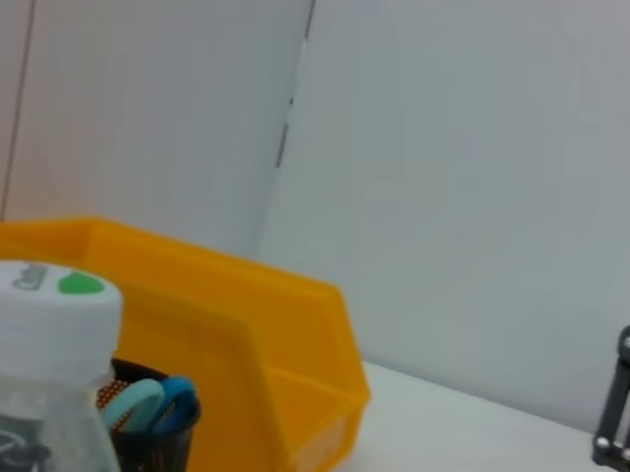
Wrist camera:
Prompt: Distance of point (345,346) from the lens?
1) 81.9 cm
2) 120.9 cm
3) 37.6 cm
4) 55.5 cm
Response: 4

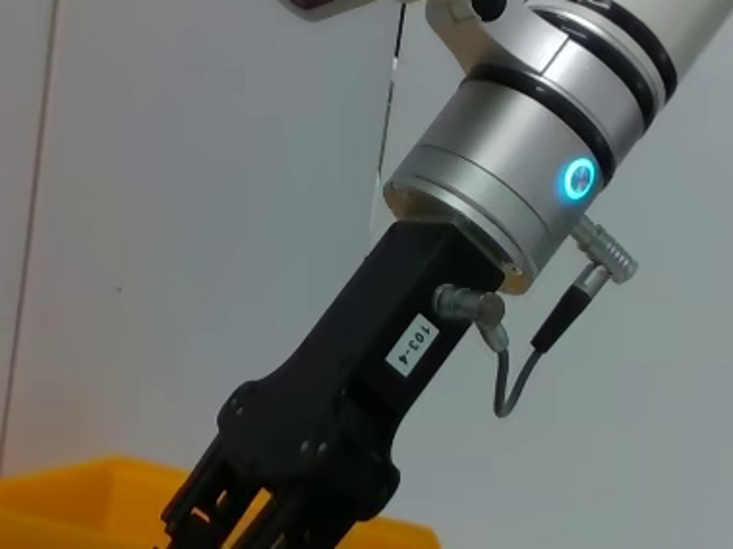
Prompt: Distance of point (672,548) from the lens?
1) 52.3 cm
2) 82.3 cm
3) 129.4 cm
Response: 2

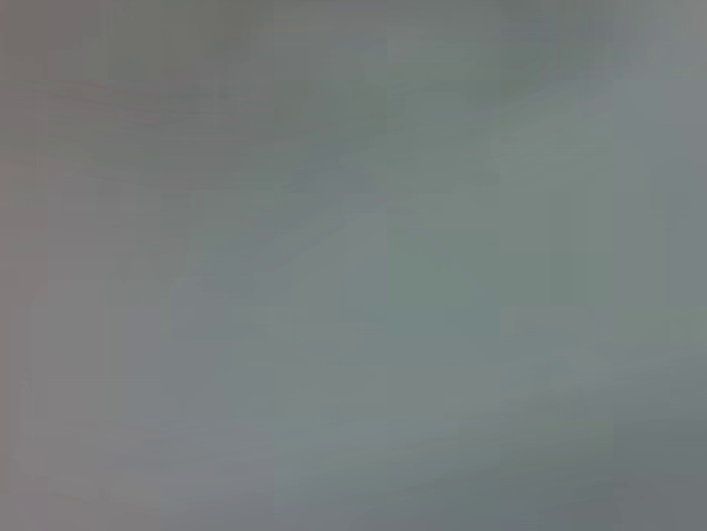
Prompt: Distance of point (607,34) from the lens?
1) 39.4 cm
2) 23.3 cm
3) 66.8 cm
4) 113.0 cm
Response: 2

